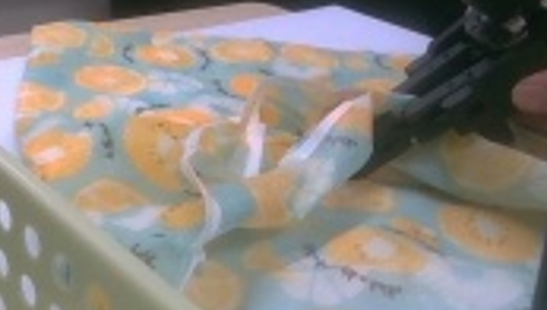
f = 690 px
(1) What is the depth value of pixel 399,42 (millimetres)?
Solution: 655 mm.
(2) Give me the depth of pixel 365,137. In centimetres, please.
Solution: 37.1 cm.
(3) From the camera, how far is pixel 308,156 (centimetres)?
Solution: 35.7 cm.
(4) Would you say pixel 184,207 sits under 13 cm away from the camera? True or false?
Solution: False.
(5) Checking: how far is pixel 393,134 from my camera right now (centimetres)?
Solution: 37.9 cm.
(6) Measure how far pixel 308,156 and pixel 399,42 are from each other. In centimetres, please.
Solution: 32.8 cm.
